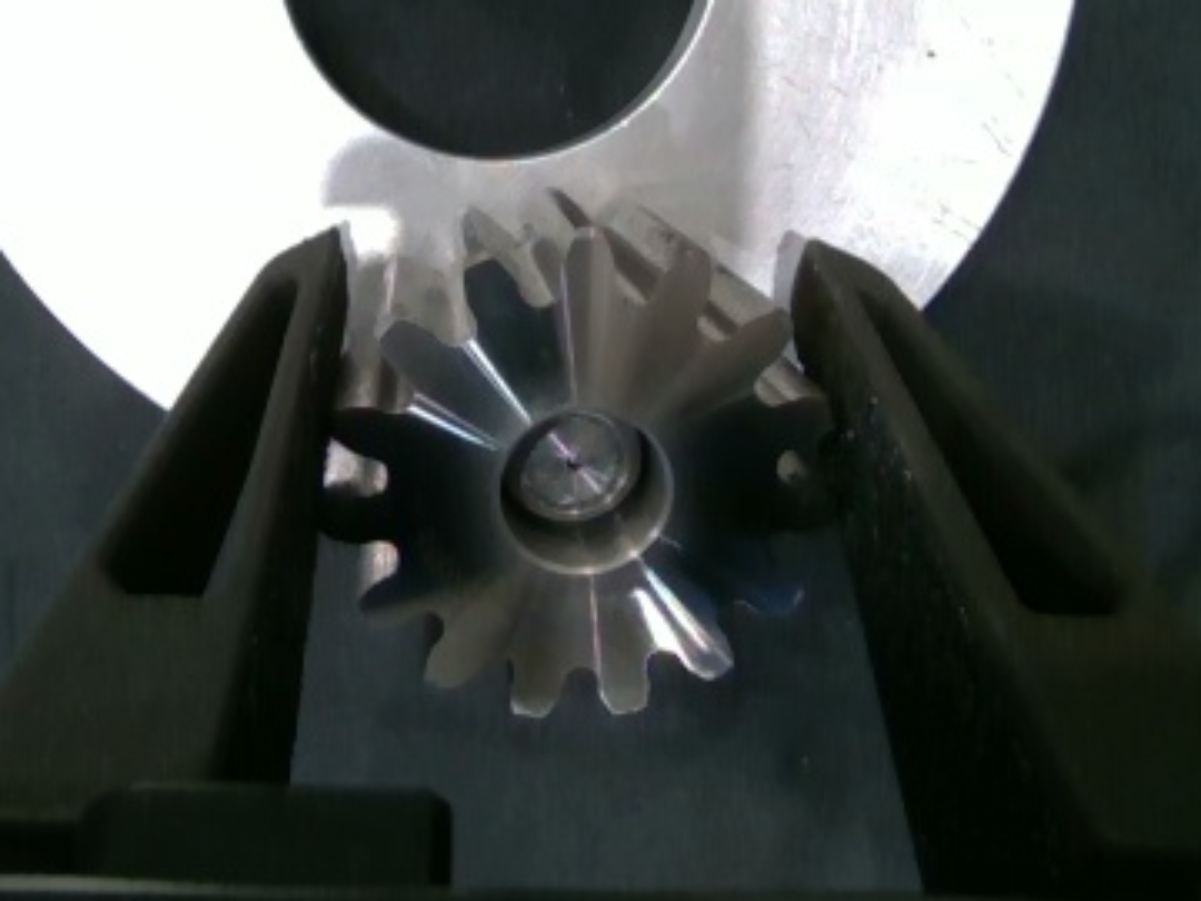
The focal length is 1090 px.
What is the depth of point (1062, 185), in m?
0.141
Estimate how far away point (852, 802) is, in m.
0.161
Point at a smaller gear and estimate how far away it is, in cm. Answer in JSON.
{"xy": [585, 412], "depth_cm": 10.4}
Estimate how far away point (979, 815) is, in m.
0.078
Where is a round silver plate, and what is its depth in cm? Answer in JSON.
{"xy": [161, 148], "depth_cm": 12.7}
